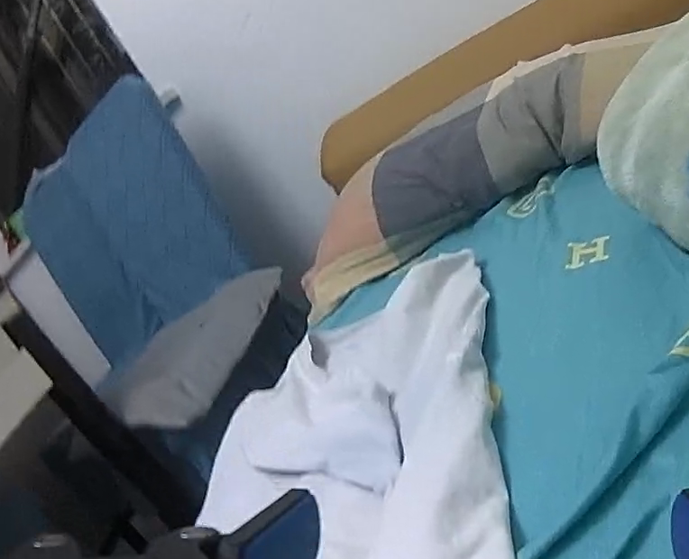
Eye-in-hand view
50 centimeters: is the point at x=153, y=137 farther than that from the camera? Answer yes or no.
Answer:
Yes
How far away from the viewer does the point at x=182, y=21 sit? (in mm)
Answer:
1341
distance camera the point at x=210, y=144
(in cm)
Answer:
146.2
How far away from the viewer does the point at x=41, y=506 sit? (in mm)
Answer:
1222
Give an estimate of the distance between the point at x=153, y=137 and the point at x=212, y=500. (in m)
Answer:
0.819
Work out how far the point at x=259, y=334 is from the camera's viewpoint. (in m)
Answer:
1.198
